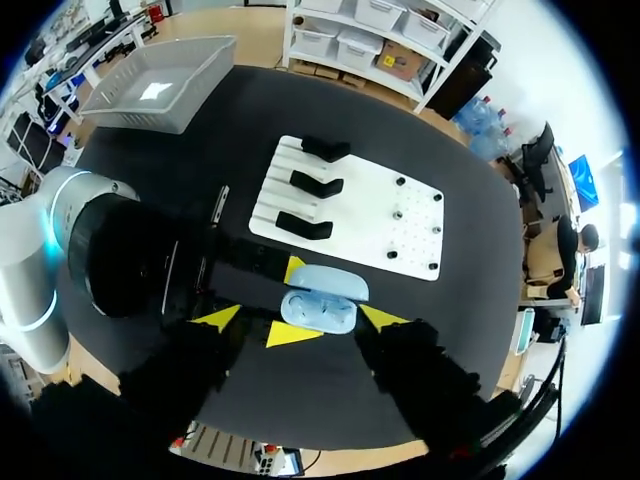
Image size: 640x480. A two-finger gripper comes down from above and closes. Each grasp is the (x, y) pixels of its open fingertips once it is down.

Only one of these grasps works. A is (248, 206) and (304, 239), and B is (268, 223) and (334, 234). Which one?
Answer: B

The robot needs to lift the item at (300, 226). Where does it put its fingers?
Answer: [[297, 245], [306, 213]]

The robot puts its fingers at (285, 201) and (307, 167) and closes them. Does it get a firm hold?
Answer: Yes

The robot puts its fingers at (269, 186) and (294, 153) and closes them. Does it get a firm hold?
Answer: No

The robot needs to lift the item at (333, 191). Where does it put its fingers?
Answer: [[284, 175], [343, 201]]

